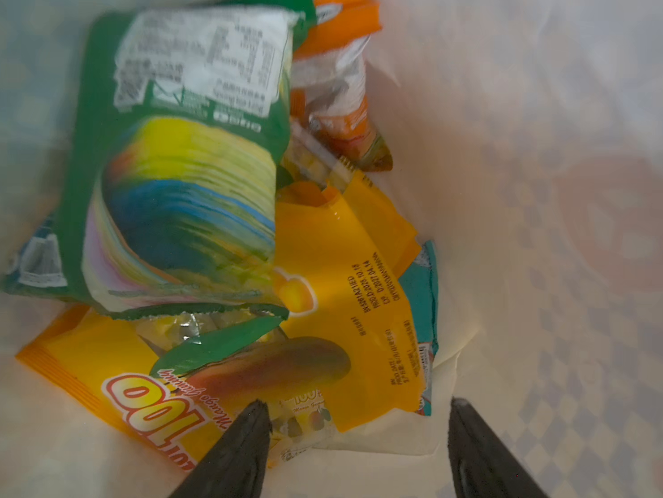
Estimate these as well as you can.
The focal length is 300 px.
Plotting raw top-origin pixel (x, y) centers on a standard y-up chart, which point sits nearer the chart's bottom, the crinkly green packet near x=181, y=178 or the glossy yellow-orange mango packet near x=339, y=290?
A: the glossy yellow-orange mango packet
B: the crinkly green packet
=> B
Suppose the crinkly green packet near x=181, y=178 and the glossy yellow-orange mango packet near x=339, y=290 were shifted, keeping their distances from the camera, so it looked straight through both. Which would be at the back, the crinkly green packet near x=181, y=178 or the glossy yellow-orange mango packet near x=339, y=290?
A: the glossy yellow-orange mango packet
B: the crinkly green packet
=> A
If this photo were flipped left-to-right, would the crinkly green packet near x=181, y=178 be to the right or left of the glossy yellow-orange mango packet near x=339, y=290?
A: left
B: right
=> B
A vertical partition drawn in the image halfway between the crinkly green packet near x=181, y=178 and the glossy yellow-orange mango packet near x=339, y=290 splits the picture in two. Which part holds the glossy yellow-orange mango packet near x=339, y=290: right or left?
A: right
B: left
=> A
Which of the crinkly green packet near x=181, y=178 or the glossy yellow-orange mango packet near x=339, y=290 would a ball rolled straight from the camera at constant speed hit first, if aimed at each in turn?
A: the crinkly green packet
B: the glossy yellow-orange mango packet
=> A
